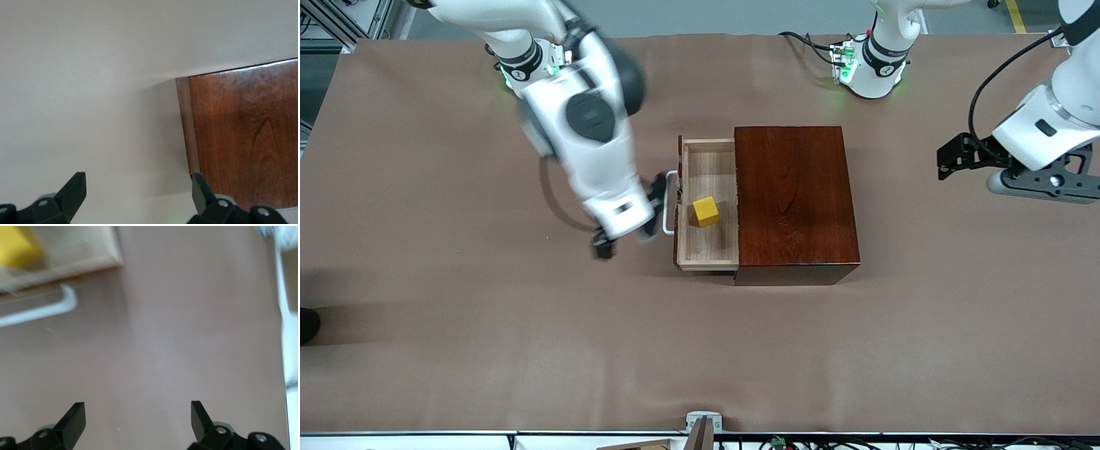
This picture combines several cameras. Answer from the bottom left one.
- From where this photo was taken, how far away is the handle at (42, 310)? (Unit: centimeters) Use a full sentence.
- The camera sees the handle at (42, 310) at a depth of 39.1 centimeters.
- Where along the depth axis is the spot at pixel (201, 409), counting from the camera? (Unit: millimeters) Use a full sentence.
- The z-distance from the camera to the spot at pixel (201, 409) is 131 millimeters.
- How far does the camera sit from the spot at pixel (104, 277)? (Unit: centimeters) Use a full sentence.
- The spot at pixel (104, 277) appears at a camera distance of 39.4 centimeters.
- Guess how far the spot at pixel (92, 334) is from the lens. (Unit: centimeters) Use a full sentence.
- Along the camera's viewing axis, the spot at pixel (92, 334) is 42.0 centimeters out.
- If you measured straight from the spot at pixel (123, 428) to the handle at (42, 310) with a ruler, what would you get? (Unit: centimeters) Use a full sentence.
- The real-world distance between the spot at pixel (123, 428) and the handle at (42, 310) is approximately 35.8 centimeters.
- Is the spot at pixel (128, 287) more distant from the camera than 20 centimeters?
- Yep.
